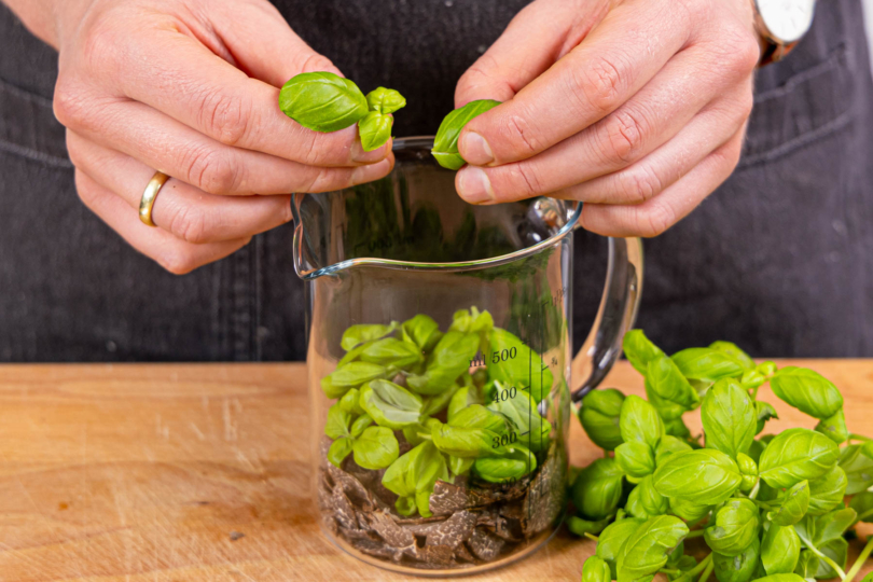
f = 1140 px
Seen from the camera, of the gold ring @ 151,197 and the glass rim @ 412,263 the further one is the gold ring.
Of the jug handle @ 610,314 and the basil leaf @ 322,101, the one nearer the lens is the basil leaf.
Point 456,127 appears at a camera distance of 39.5 cm.
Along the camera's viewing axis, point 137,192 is 43.5 cm out.
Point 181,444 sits 51.2 cm from the camera.
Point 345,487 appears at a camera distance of 41.3 cm.
